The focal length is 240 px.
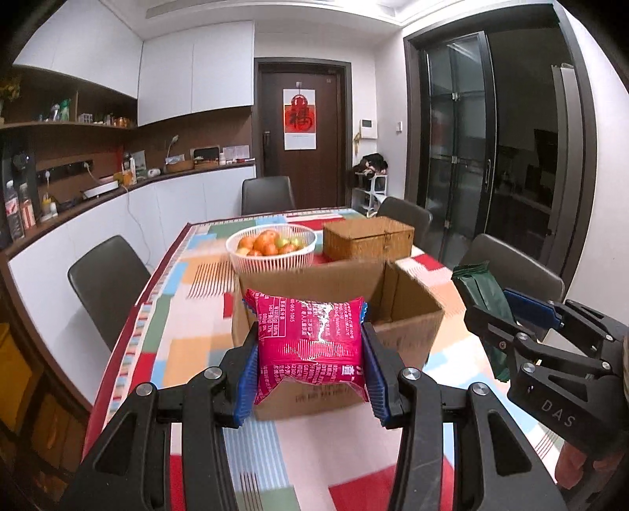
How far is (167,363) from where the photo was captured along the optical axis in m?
0.34

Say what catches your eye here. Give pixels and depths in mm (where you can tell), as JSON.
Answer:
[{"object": "dark door", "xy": [300, 138], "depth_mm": 2195}, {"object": "cardboard box", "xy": [409, 315]}, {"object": "wicker case", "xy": [367, 240], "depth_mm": 613}, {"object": "pink snack packet", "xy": [309, 346], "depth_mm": 95}, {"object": "green packet", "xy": [485, 306], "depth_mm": 127}]

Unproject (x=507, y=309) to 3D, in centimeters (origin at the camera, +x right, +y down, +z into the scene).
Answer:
(13.7, 2.9, 12.6)

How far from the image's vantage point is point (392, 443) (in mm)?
232

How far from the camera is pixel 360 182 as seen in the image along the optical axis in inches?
89.08

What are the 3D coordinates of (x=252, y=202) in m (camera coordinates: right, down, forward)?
(-0.420, -0.464, 1.644)

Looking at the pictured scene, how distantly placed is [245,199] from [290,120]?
1.11 m

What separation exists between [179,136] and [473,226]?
8.167 ft

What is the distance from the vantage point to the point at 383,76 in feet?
5.71

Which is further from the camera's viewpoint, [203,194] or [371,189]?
[371,189]

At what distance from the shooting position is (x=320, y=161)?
7.730 feet

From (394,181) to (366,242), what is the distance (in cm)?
172.2

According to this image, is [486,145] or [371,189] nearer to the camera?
[486,145]

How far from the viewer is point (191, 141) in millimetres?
1759

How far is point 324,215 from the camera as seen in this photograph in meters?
1.14

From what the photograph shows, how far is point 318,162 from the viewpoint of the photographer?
7.727ft

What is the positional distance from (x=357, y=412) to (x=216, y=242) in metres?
0.77
